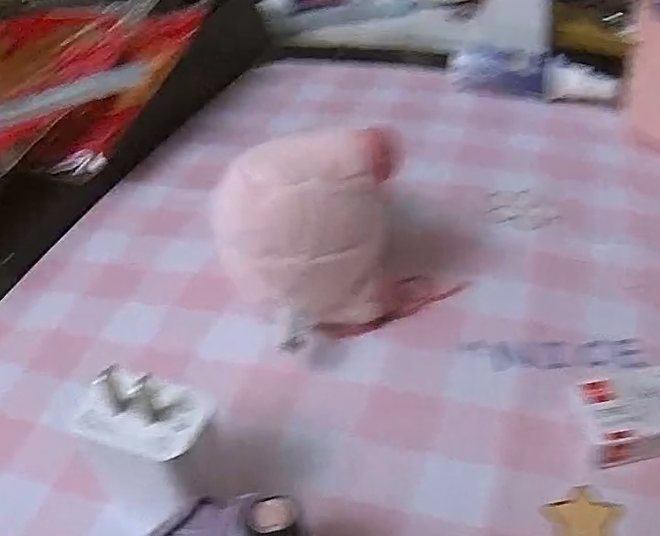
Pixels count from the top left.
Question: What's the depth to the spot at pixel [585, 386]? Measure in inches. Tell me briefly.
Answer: Looks like 9.7 inches.

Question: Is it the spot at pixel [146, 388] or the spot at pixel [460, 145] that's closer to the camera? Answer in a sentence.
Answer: Pretty sure it's the spot at pixel [146, 388].

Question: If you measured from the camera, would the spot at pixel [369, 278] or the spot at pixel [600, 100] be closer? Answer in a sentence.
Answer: The nearer one is the spot at pixel [369, 278].

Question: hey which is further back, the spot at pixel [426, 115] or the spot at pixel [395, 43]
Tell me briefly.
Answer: Probably the spot at pixel [395, 43].

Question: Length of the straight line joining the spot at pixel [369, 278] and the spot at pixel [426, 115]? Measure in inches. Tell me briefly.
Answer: About 8.6 inches.

